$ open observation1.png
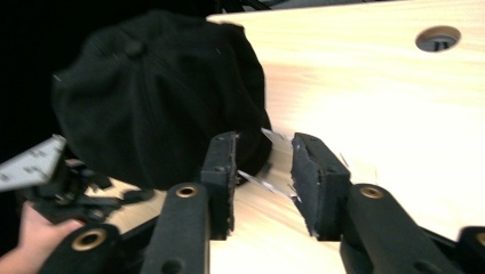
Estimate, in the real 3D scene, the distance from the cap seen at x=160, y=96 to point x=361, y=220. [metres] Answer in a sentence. Point x=361, y=220 lies at a distance from the cap seen at x=160, y=96 of about 0.169 meters.
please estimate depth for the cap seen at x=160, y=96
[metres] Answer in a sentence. Looking through the camera, the cap seen at x=160, y=96 is about 0.193 meters away.
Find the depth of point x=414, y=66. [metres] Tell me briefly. The camera is separated from point x=414, y=66 by 0.336 meters.
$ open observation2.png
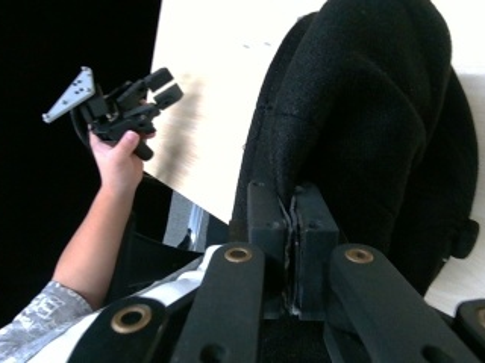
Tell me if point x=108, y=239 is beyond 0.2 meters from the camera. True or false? true
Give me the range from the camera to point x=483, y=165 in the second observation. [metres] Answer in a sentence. The distance from the camera to point x=483, y=165 in the second observation is 0.223 meters.
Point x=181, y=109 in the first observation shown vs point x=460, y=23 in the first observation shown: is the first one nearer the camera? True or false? true
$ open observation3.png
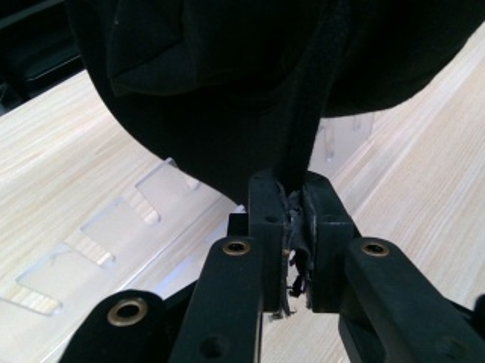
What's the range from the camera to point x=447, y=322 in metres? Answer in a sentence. Seen from the camera, point x=447, y=322 lies at a depth of 0.051 meters.
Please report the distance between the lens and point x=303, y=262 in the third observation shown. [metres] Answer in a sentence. Point x=303, y=262 in the third observation shown has a depth from the camera of 0.089 meters.
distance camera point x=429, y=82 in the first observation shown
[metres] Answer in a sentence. The camera is separated from point x=429, y=82 in the first observation shown by 0.317 meters.
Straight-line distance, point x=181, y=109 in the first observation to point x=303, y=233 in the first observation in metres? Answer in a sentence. The 3D distance between point x=181, y=109 in the first observation and point x=303, y=233 in the first observation comes to 0.219 meters.
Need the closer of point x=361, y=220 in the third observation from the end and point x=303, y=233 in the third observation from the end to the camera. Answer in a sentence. Measured from the camera, the closer of point x=361, y=220 in the third observation from the end and point x=303, y=233 in the third observation from the end is point x=361, y=220 in the third observation from the end.
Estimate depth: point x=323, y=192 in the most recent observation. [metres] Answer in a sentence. Measured from the camera, point x=323, y=192 in the most recent observation is 0.096 meters away.
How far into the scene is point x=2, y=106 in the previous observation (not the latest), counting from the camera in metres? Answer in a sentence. From where the picture was taken, point x=2, y=106 in the previous observation (not the latest) is about 1.071 meters away.
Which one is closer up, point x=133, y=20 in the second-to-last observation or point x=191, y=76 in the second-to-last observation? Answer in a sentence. In the depth comparison of point x=133, y=20 in the second-to-last observation and point x=191, y=76 in the second-to-last observation, the closer one is point x=191, y=76 in the second-to-last observation.
